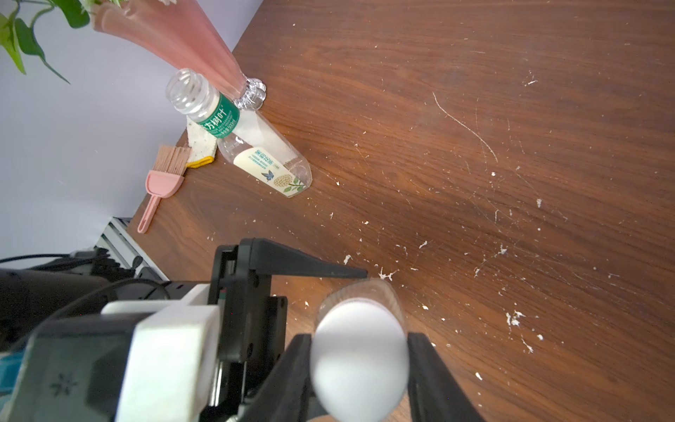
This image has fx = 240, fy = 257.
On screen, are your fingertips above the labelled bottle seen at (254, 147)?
No
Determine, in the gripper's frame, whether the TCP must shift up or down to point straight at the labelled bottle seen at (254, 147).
Up
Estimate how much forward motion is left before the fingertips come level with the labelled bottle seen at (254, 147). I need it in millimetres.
227 millimetres
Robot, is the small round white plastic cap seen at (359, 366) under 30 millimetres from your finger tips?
Yes
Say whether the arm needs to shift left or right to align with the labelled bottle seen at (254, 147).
Left
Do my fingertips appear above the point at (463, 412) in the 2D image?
Yes
